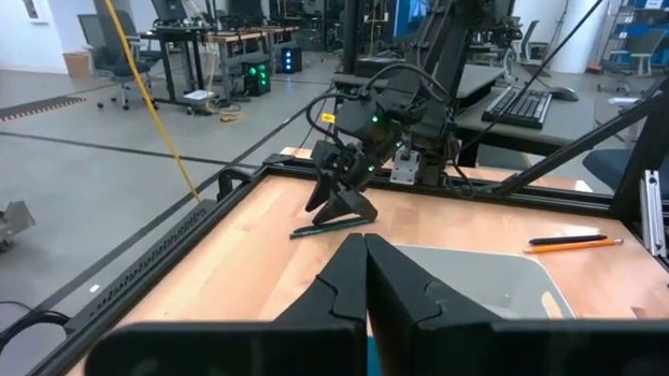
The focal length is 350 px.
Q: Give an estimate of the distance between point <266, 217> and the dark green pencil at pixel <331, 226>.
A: Around 12.3 cm.
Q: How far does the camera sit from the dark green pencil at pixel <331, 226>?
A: About 61.7 cm.
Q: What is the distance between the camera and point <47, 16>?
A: The camera is 468.9 cm from point <47, 16>.
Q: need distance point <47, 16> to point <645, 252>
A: Just about 650.6 cm.
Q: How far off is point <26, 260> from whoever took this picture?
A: Estimated at 175.7 cm.
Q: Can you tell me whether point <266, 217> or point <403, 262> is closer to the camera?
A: Point <403, 262> is closer.
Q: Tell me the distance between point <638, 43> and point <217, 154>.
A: Around 546.0 cm.
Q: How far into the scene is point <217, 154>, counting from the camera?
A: 302.0 cm from the camera.
